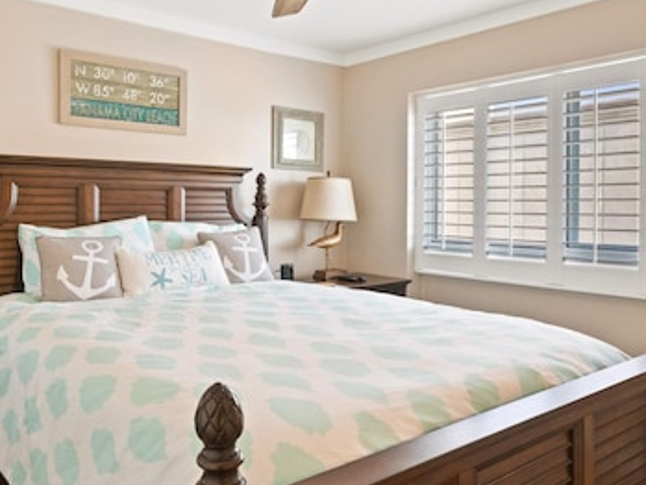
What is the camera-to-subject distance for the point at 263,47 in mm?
4241

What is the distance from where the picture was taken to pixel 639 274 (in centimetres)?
332

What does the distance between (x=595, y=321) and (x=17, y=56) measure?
11.1ft

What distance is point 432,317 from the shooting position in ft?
8.02

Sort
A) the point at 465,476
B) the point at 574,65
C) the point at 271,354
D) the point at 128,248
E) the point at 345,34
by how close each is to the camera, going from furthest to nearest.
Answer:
the point at 345,34 > the point at 574,65 > the point at 128,248 > the point at 271,354 > the point at 465,476

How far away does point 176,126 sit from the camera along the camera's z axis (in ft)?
12.4

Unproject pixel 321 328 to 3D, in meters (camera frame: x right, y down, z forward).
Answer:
(-0.01, 0.31, 2.21)

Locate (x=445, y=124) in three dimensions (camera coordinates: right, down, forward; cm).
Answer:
(79, -76, 423)

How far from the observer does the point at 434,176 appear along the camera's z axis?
4.30 m

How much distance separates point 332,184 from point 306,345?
246cm

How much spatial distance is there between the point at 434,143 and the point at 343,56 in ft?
3.39

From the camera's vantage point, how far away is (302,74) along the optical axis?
14.8 ft

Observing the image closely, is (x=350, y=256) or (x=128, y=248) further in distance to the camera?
(x=350, y=256)

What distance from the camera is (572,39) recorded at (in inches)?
141

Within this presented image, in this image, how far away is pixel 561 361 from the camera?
1917 millimetres

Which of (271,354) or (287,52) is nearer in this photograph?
(271,354)

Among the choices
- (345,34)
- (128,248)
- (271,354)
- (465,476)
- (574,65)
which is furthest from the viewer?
(345,34)

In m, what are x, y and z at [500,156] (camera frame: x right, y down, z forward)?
(1.06, -0.51, 3.90)

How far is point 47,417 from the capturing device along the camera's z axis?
1.67 m

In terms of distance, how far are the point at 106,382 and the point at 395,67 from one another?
346 cm

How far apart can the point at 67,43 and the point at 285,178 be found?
1687 millimetres

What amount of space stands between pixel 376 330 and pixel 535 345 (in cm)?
52

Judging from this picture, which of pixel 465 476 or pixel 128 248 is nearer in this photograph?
pixel 465 476
